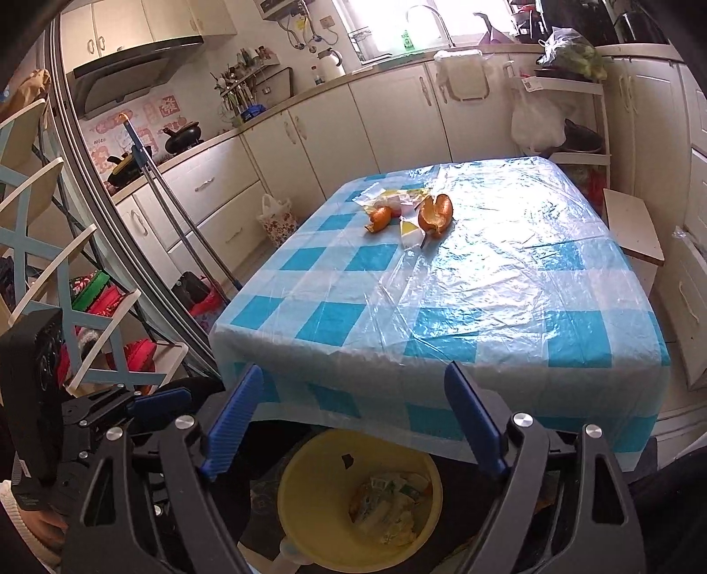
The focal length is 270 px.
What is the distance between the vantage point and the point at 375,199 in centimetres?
46.4

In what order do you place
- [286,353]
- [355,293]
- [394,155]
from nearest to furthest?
[286,353] < [355,293] < [394,155]

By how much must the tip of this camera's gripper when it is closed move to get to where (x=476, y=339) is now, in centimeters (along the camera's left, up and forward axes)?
(-9.1, 0.4, 5.8)

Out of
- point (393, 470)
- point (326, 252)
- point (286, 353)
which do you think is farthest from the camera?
point (393, 470)

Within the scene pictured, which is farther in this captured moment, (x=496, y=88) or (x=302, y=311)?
(x=496, y=88)

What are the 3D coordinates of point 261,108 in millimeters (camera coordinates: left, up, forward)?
(541, 1111, 1263)

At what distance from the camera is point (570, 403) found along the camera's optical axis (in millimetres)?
143

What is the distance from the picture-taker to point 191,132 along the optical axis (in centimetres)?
118.5

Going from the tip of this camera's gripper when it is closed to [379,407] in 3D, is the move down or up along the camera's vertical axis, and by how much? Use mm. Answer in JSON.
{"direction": "down", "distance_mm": 69}

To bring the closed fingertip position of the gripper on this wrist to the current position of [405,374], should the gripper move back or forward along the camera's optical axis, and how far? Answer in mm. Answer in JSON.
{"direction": "forward", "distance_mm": 67}

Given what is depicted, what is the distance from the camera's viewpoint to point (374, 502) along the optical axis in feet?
1.336

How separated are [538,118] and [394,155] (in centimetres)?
70.8

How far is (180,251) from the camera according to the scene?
1.077 metres

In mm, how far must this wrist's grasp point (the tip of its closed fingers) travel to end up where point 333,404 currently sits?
171

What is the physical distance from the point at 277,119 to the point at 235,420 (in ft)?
5.007

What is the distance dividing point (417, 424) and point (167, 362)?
51.5 centimetres

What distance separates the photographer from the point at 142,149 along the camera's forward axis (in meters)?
0.524

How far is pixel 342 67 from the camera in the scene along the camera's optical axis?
48.04 inches

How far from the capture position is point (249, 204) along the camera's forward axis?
143.6 centimetres

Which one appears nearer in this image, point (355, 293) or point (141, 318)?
point (355, 293)

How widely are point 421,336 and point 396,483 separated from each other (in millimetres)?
387

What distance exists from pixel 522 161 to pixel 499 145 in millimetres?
659

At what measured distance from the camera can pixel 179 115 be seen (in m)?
1.331

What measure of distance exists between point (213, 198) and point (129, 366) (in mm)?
1109

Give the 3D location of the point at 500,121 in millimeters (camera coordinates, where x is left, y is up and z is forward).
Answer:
(-605, 717, 818)

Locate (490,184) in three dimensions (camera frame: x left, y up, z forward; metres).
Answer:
(-0.231, 0.187, 0.386)
